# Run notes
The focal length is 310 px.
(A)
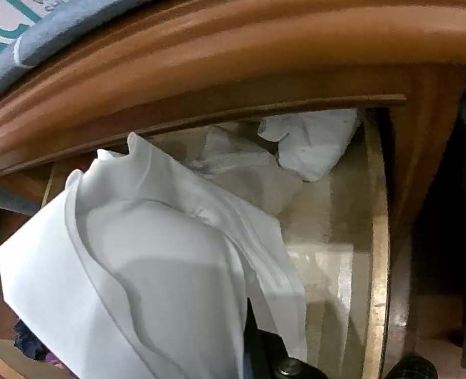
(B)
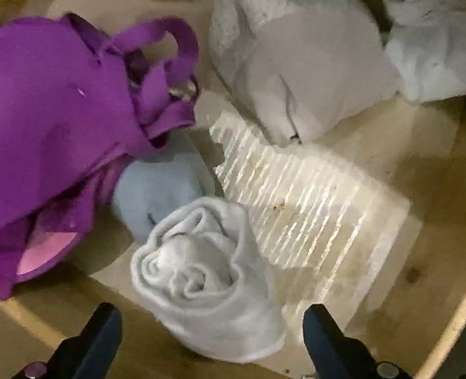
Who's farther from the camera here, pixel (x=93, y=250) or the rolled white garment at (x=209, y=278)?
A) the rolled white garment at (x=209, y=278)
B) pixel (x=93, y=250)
B)
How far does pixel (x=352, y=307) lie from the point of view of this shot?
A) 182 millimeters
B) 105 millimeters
A)
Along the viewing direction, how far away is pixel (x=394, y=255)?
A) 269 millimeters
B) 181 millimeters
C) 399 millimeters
B)
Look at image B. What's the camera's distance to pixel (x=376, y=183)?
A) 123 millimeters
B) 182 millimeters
B)
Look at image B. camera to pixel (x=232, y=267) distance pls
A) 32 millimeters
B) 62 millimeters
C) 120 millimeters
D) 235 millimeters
C)
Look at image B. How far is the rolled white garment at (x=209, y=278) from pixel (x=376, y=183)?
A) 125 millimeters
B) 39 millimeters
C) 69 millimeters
A)
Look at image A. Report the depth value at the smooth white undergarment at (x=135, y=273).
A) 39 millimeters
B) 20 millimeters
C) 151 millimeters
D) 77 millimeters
D)
